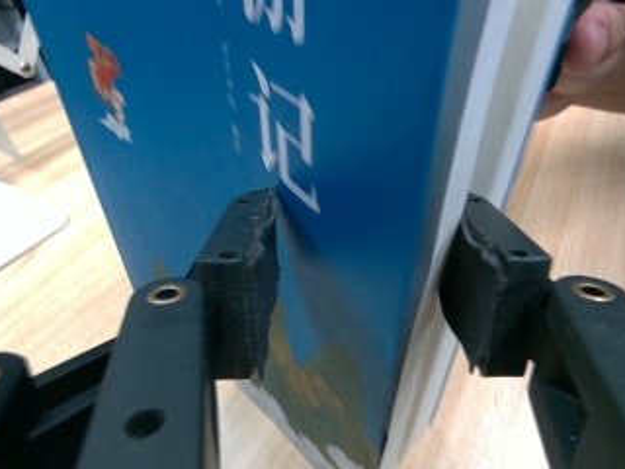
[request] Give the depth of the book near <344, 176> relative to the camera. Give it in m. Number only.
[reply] 0.083
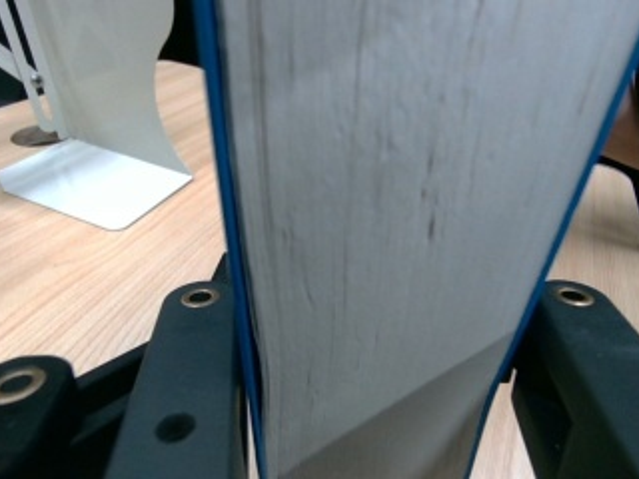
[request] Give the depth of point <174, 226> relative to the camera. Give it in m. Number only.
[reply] 0.307
